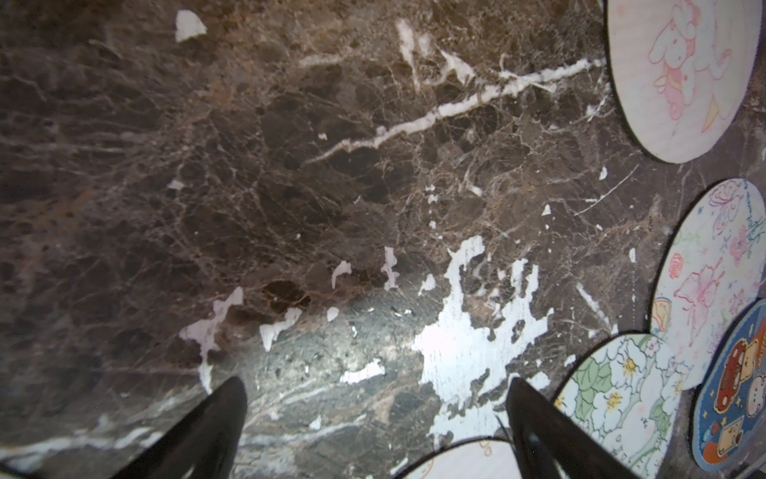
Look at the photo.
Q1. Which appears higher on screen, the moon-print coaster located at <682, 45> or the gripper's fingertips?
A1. the moon-print coaster located at <682, 45>

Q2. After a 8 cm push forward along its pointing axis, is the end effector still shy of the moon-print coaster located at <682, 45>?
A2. yes

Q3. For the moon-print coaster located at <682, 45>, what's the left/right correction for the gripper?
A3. 21.0 cm right

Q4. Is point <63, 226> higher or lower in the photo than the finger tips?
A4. higher

